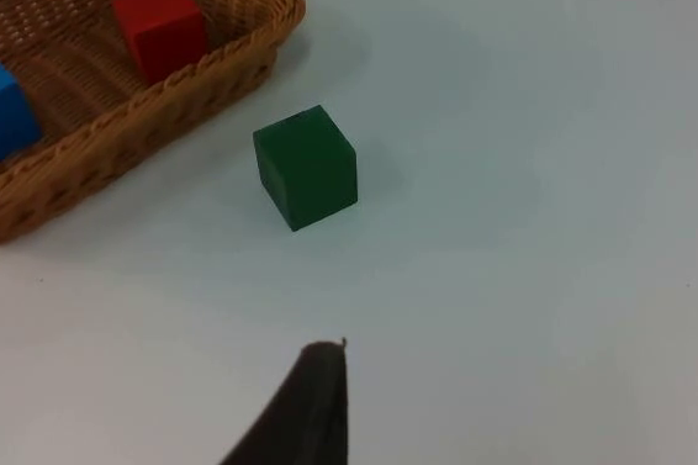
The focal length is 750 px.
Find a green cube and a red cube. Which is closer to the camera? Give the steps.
Green cube: at (307, 167), depth ≈ 44.5 cm
Red cube: at (162, 28), depth ≈ 51.3 cm
Compare the depths: 44.5 < 51.3
Closer to the camera: green cube
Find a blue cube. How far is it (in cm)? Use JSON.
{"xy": [4, 115], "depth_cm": 48.1}
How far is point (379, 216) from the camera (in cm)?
48.4
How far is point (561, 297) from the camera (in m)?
0.444
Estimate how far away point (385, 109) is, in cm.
54.6
